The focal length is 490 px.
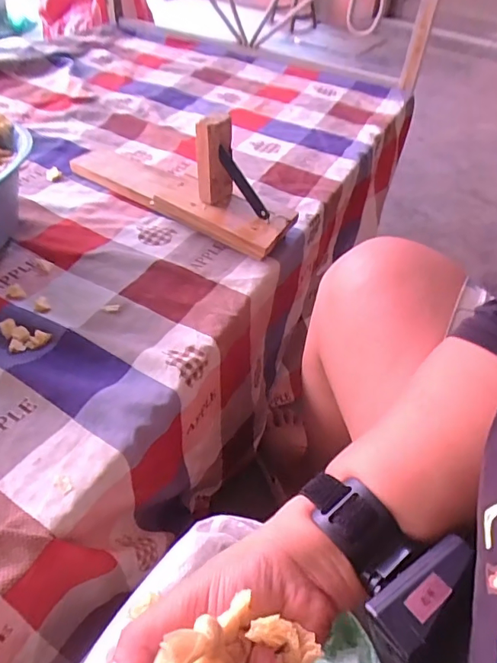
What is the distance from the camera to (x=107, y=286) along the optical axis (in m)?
0.53

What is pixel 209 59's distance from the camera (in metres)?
1.05

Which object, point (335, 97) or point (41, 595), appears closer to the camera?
point (41, 595)

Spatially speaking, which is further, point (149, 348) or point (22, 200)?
point (22, 200)

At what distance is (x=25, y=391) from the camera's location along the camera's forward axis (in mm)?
417

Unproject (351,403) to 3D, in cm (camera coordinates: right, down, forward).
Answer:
(8.7, 6.1, 41.1)

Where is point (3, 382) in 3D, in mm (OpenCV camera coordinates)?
(-211, 44, 419)

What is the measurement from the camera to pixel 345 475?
0.956ft

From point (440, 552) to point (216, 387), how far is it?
295 millimetres

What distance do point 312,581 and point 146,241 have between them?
433mm

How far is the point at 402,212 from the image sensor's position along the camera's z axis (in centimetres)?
141.9

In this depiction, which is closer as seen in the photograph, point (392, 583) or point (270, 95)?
point (392, 583)

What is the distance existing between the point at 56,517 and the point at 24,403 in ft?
0.37

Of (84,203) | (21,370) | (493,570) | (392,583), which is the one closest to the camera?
(493,570)

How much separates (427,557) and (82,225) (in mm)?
527

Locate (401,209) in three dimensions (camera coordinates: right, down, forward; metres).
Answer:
(0.450, -0.358, 1.430)

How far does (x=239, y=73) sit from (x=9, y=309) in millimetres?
784

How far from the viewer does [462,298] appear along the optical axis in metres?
0.39

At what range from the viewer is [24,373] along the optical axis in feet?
1.39

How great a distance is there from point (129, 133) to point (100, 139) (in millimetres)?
48

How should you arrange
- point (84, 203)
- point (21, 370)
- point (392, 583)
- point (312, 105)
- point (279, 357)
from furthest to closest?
point (312, 105) > point (279, 357) > point (84, 203) > point (21, 370) > point (392, 583)

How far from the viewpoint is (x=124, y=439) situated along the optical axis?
394 mm

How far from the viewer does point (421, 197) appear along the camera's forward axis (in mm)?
1460
